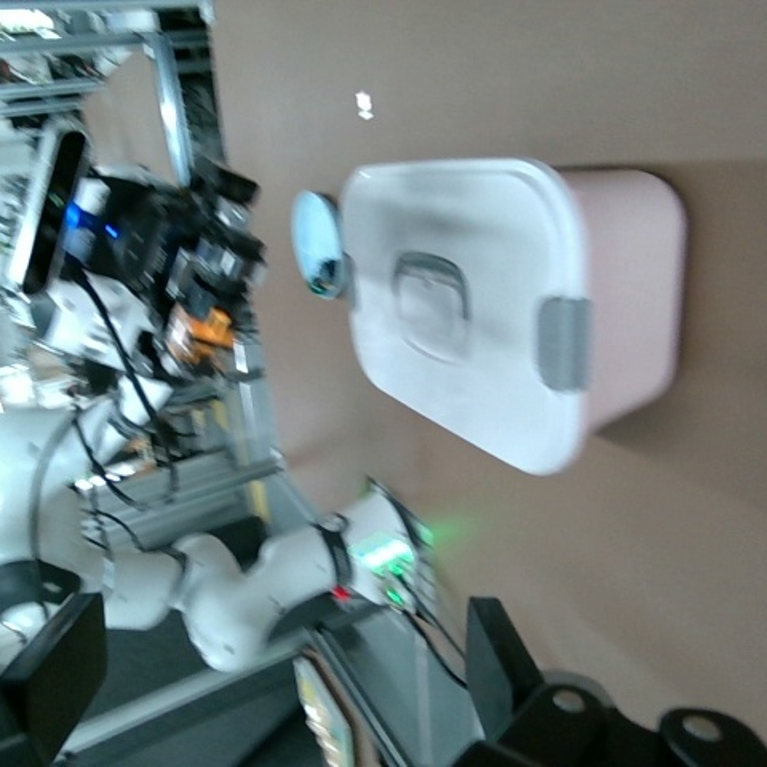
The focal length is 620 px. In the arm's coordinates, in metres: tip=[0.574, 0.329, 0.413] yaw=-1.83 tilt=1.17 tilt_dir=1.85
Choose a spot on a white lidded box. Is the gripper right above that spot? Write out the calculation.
White lidded box: pixel (489, 304)
Where the gripper would land: right of the image
Gap right in the image ≈ -0.225 m
Gap up in the image ≈ -0.072 m
Image right, in the arm's axes = (cos(yaw), sin(yaw)) = (cos(-1.83), sin(-1.83)) = (-0.256, -0.967)
Image up, in the arm's axes = (-sin(yaw), cos(yaw)) = (0.967, -0.256)
Move = gap right × image right + gap up × image up = -0.225 × (-0.256, -0.967) + (-0.072) × (0.967, -0.256) = (-0.012, 0.236) m
New position = tip + move = (0.574, 0.329) + (-0.012, 0.236) = (0.562, 0.565) m
Distance to move = √((-0.012)² + 0.236²) = 0.236 m
Lined up (within 0.02 m)? 0.236 ≥ 0.02, so no
